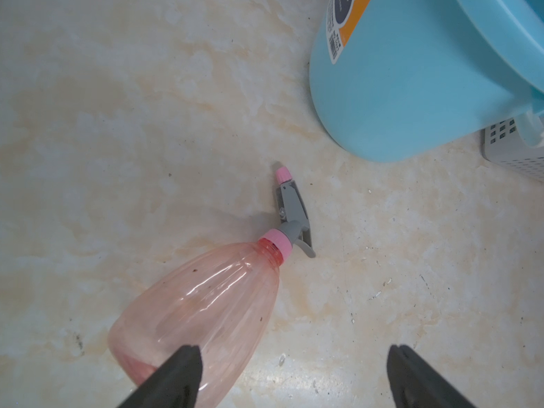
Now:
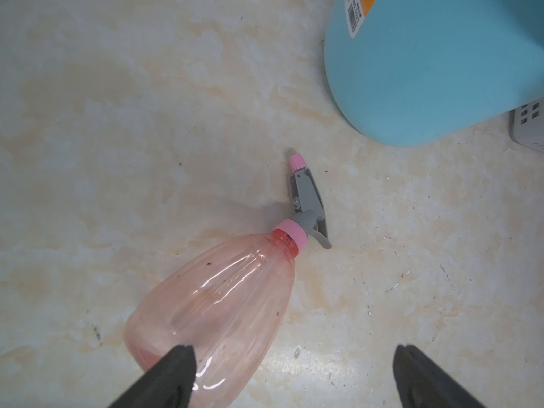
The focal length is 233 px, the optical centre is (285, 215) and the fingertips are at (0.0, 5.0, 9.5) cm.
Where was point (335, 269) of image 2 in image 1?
[319, 277]
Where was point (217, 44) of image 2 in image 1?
[208, 64]
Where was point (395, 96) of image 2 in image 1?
[372, 116]
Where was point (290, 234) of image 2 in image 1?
[276, 243]
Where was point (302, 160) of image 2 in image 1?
[288, 172]
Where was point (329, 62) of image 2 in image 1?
[313, 84]
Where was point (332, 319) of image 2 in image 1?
[317, 326]
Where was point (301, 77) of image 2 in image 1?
[287, 96]
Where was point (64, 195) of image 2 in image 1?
[52, 204]
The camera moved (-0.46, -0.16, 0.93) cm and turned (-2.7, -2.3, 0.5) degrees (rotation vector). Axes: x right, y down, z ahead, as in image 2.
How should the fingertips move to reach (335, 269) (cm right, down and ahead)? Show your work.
In image 1: (319, 277)
Lens distortion: small
Corrected for the turn = (319, 277) rotated by (2.7, 2.3, -0.5) degrees = (329, 265)
Parallax in x = 329 - 335 = -6 px, too small to triangulate
Estimated depth: about 24.0 cm
Right of the camera: about 5.1 cm
Down from the camera: about 5.1 cm
Offset = (right, down, depth) - fingertips = (5.1, 5.1, 24.0) - (0.0, 5.0, 9.5) = (5.1, 0.1, 14.5) cm
Between the fingers? no
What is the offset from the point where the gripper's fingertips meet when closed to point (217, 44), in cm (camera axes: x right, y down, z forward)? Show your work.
In image 1: (208, 64)
Lens distortion: small
Corrected for the turn = (208, 64) rotated by (2.7, 2.3, -0.5) degrees = (215, 51)
Parallax in y = 51 - 44 = 7 px, too small to triangulate
Estimated depth: about 22.3 cm
Right of the camera: about -6.6 cm
Down from the camera: about -15.4 cm
Offset = (right, down, depth) - fingertips = (-6.6, -15.4, 22.3) - (0.0, 5.0, 9.5) = (-6.6, -20.4, 12.8) cm
Between the fingers? no
